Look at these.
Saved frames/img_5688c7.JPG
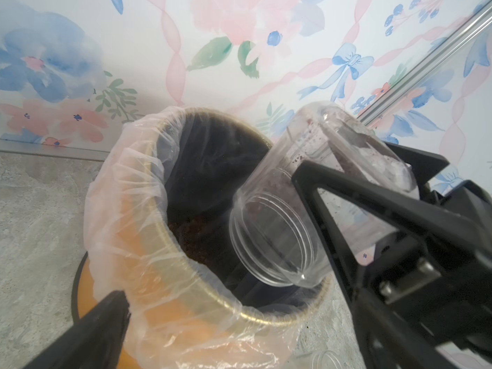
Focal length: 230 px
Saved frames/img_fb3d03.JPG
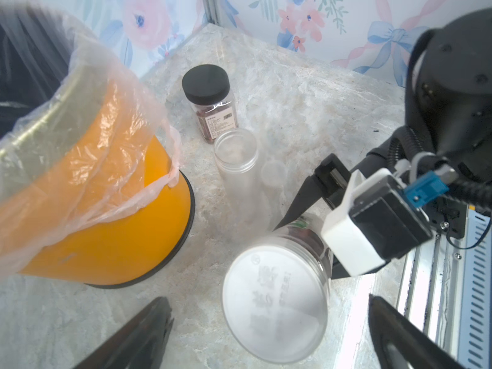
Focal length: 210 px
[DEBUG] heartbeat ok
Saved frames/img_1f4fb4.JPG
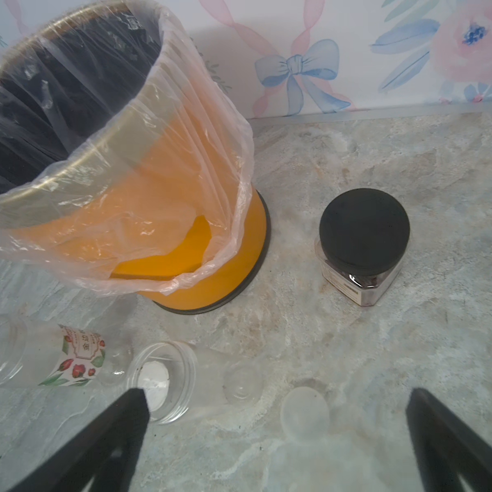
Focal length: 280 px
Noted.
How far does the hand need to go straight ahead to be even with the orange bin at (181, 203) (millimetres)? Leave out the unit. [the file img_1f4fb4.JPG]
168
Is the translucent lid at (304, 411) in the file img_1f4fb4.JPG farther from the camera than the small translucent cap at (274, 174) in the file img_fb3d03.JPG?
No
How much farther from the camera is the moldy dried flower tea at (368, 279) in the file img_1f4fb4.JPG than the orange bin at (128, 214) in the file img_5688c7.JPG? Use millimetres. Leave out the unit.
122
